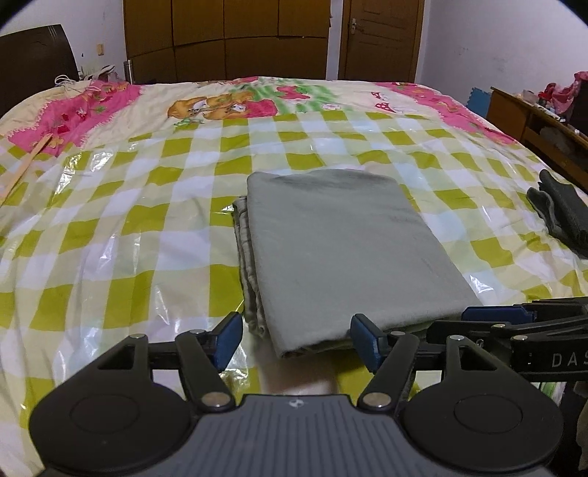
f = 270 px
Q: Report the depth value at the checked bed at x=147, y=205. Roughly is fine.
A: 12 in
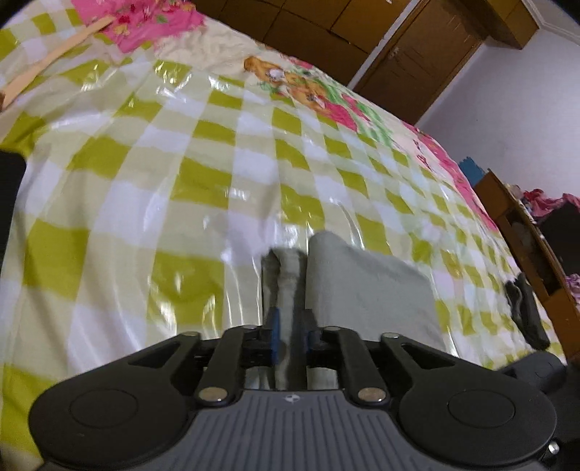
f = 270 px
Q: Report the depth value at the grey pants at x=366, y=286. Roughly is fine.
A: 9 in
